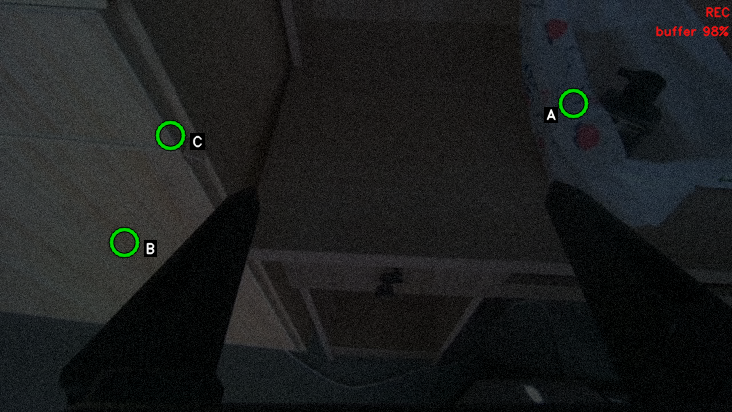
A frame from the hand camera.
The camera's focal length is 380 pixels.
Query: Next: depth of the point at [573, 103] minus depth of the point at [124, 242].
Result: approx. -15.8 cm
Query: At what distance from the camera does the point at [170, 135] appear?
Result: approx. 32.8 cm
